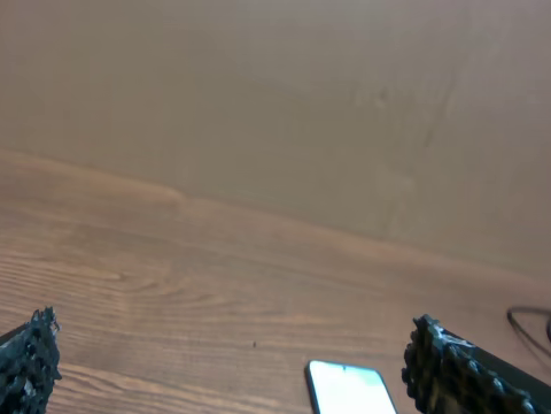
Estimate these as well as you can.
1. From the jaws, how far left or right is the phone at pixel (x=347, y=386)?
99 mm to the right.
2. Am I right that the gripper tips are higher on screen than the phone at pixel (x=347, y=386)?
Yes.
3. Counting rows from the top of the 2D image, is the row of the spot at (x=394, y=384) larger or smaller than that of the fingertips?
Larger.
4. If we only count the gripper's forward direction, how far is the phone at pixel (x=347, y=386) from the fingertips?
Approx. 158 mm.
